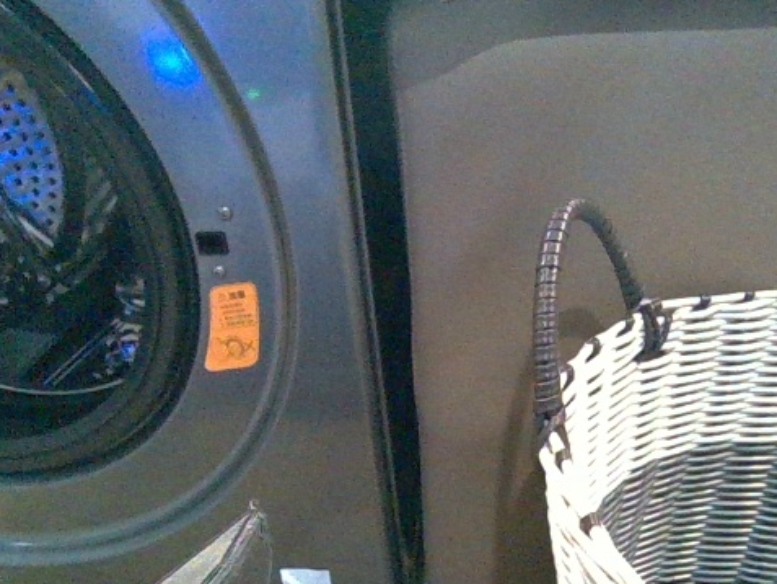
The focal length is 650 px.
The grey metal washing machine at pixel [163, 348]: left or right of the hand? left
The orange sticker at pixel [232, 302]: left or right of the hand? left
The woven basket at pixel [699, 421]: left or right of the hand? right
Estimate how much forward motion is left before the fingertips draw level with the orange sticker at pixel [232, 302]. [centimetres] 31.1 centimetres
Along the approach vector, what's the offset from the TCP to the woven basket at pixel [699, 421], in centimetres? 29.6 centimetres
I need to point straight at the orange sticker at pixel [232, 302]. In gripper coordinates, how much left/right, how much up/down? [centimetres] left by 16.1 centimetres / down by 9.9 centimetres
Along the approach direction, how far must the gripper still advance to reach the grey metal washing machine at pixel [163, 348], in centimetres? 31.7 centimetres
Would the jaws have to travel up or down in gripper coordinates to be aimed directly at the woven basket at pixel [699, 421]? down
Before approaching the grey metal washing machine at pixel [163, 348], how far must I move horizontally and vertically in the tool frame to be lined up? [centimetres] left by 21.7 centimetres / down by 13.6 centimetres
